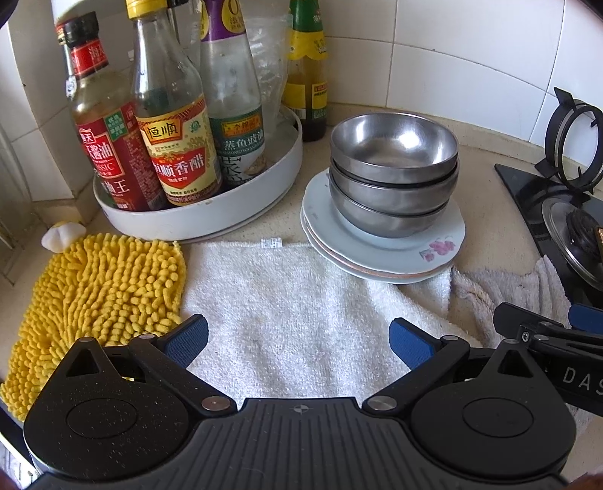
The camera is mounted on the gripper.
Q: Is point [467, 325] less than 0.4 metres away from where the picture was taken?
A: yes
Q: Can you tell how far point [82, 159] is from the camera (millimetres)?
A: 314 millimetres
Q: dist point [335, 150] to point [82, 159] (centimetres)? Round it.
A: 38 centimetres
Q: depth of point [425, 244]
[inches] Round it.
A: 10 inches
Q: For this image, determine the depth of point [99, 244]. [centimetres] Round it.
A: 28 centimetres
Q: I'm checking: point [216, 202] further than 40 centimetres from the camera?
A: no
